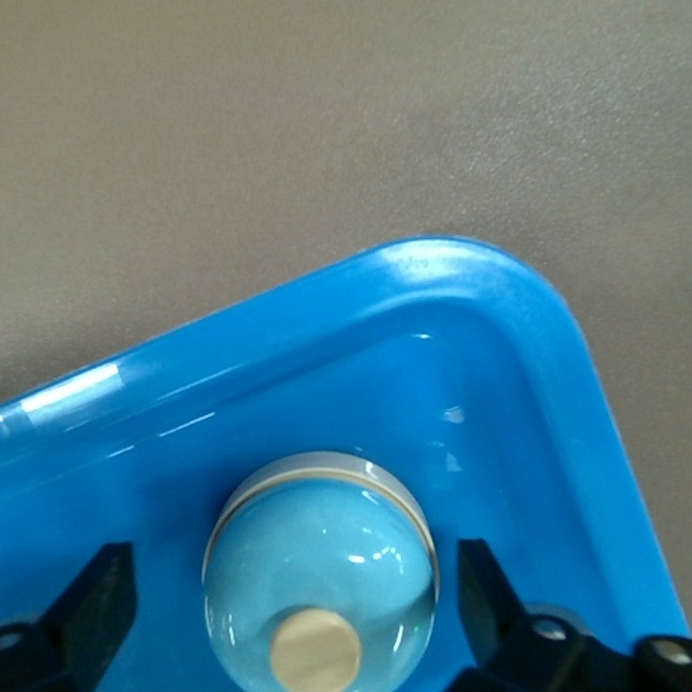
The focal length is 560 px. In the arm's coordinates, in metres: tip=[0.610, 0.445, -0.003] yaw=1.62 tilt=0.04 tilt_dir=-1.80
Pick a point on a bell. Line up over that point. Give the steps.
Bell: pixel (319, 575)
Spot straight below the gripper: (295, 551)
Error right in the image ≈ 0.010 m
Error up in the image ≈ 0.013 m (measured parallel to the ground, though from here the point appears below the landing spot)
Image right, in the arm's axes = (cos(yaw), sin(yaw)) = (cos(1.62), sin(1.62)) = (-0.049, 0.999)
Image up, in the arm's axes = (-sin(yaw), cos(yaw)) = (-0.999, -0.049)
Move = error right * image right + error up * image up = 0.010 * (-0.049, 0.999) + 0.013 * (-0.999, -0.049) = (-0.013, 0.009) m
Goal = tip + move = (0.610, 0.445) + (-0.013, 0.009) = (0.597, 0.454) m
Distance to move = sqrt((-0.013)^2 + 0.009^2) = 0.016 m
Already lined up (within 0.02 m)? 0.016 < 0.02, so yes
